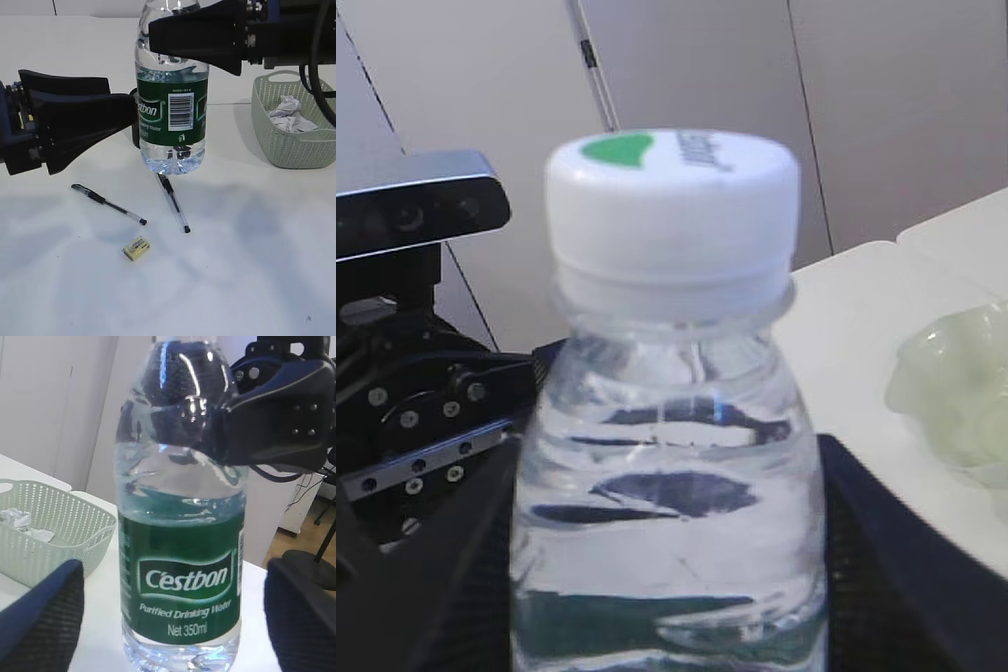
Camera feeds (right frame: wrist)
Query: Can you measure the spot at (625, 535) to the spot at (840, 244)?
(a) 317 cm
(b) 660 cm
(c) 152 cm
Result: c
Query: Would the spot at (840, 244) be more than 70 cm from the camera in this shot?
(a) Yes
(b) No
Result: a
Query: distance from the spot at (370, 114) to the translucent wavy-edged plate at (949, 394)?
(a) 109 cm
(b) 50 cm
Result: a
Query: Need depth of the translucent wavy-edged plate at (949, 394) from the camera.
(a) 28 cm
(b) 59 cm
Result: b
